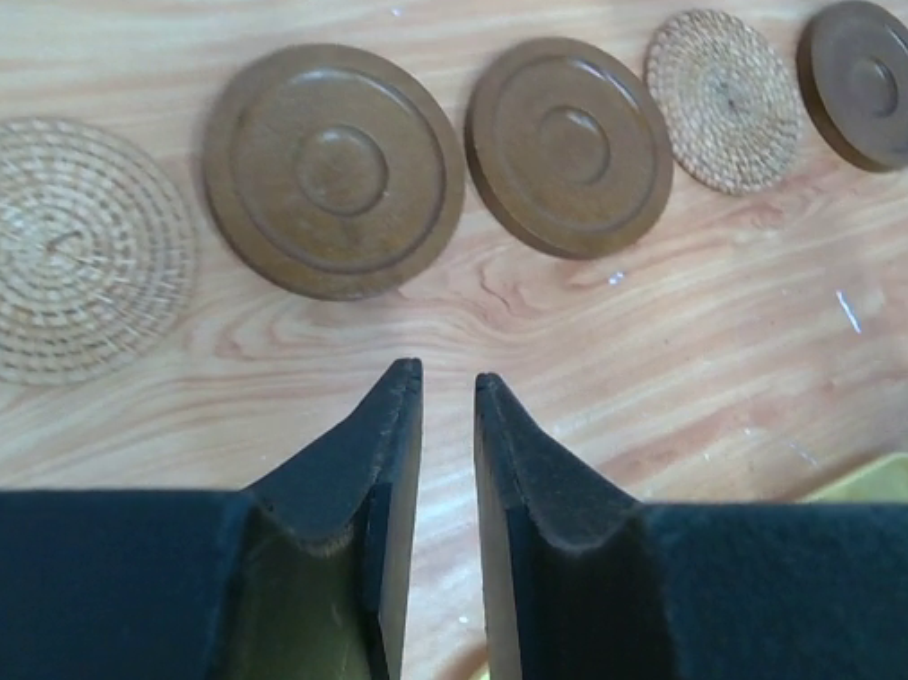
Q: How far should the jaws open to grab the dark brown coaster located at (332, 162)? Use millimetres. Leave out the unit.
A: 107
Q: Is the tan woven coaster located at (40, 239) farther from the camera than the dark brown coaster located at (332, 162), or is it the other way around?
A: dark brown coaster
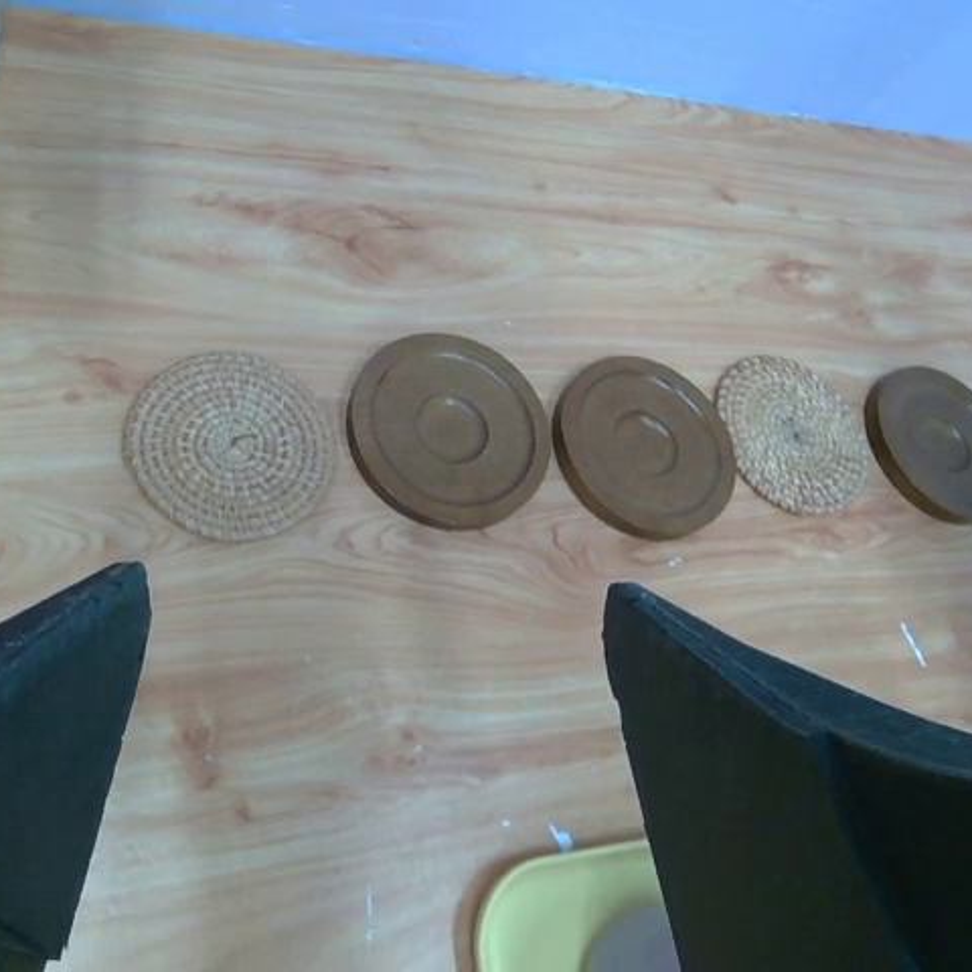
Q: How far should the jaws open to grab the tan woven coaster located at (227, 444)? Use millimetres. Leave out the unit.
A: 98
